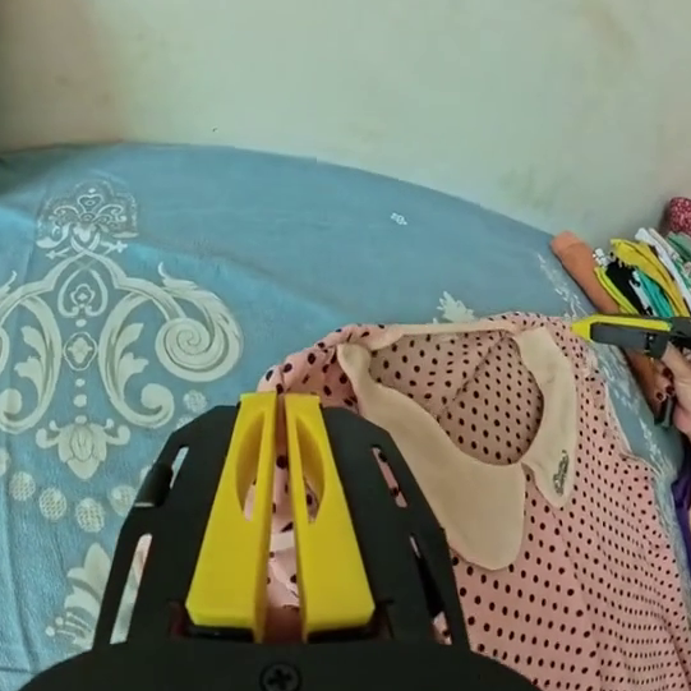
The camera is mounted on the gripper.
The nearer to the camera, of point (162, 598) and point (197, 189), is point (162, 598).
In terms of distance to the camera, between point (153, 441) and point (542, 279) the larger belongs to point (542, 279).
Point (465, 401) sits 30.9cm from the camera.
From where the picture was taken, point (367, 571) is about 6.4cm away.
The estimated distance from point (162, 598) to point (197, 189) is 39.6cm.
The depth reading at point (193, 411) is 21.5cm.
